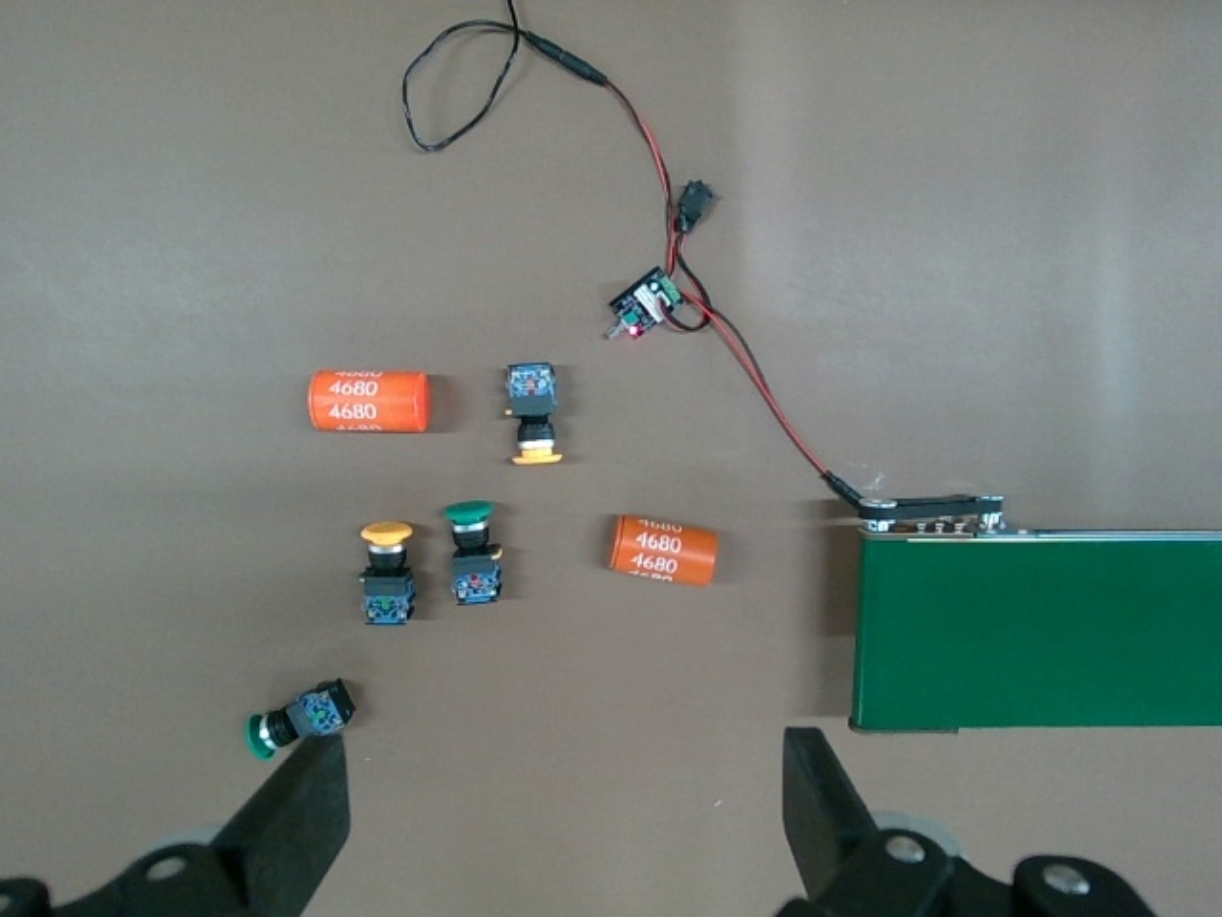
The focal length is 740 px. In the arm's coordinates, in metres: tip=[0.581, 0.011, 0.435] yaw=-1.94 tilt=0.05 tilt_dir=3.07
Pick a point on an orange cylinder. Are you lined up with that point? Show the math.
Orange cylinder: pixel (367, 402)
Where the gripper would land: (596, 467)
Gap right in the picture ≈ -0.170 m
Gap up in the picture ≈ 0.059 m
Picture right, in the arm's axes = (cos(yaw), sin(yaw)) = (cos(-1.94), sin(-1.94)) = (-0.361, -0.933)
Picture up, in the arm's axes = (-sin(yaw), cos(yaw)) = (0.933, -0.361)
Move = gap right × picture right + gap up × picture up = -0.170 × (-0.361, -0.933) + 0.059 × (0.933, -0.361) = (0.116, 0.137) m
Target = tip + move = (0.581, 0.011) + (0.116, 0.137) = (0.697, 0.148) m
Length of the move = √(0.116² + 0.137²) = 0.180 m
Lined up (within 0.02 m)? 0.180 ≥ 0.02, so no
